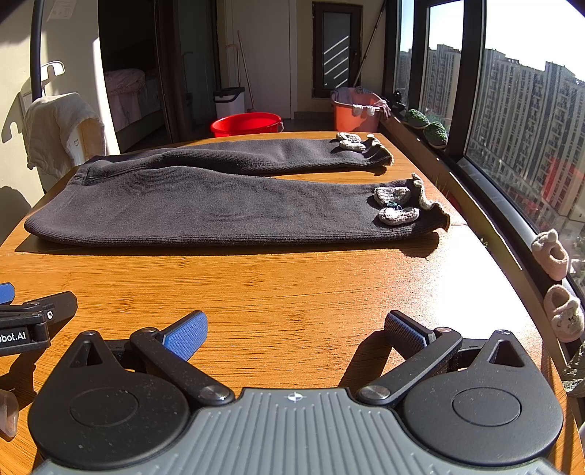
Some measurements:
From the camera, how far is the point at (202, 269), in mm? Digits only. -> 192
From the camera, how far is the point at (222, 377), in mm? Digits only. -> 129
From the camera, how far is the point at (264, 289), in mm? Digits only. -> 178
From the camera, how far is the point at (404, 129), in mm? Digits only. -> 1483
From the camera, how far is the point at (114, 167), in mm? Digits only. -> 289
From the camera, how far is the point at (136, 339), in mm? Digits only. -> 76
